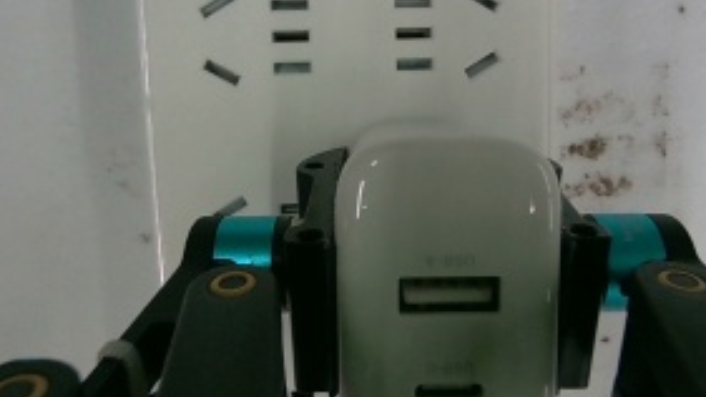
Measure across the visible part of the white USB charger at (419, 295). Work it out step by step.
Physical size ≈ 3.1 cm
Opposite edges: (337, 295), (556, 295)
Size in the image = 556 − 337 = 219 px
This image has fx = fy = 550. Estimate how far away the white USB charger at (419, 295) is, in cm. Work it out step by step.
Distance from the camera = focal length × physical size ÷ size in the image = 550 × 3.1 ÷ 219 = 7.8 cm
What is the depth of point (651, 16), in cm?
14.5
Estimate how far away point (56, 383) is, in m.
0.056
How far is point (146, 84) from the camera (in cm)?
11.0
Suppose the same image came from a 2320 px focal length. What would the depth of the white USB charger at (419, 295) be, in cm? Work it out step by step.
Distance from the camera = focal length × physical size ÷ size in the image = 2320 × 3.1 ÷ 219 = 32.8 cm
